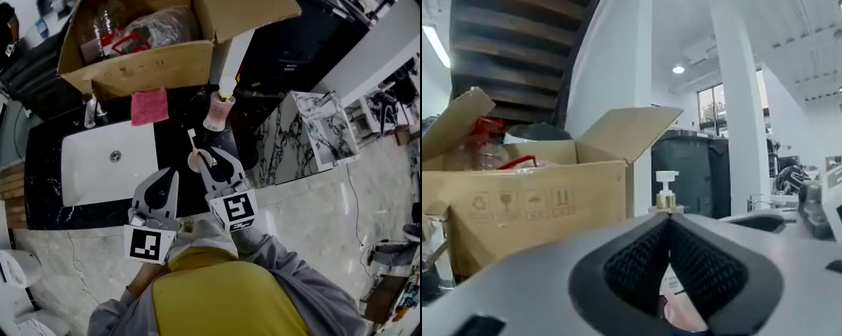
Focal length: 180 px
distance from camera to point (718, 28)? I need it in feet. Return JSON.
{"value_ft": 3.7}
Work out how far point (695, 49) is from the camera's viewpoint. I need it in feet. Return JSON.
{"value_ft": 15.9}
At what distance from the camera does point (660, 60) appear? I need it in feet. Return JSON.
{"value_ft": 18.6}
At what distance from the camera does point (768, 31) appear? I need it in feet. Return JSON.
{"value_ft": 4.9}
Along the camera's optical axis, how much farther is point (800, 118) than point (760, 170)? I need it in feet. Return JSON.
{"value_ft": 9.8}
Would point (698, 147) be more than 6 feet from the camera in this shot? Return JSON.
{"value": false}
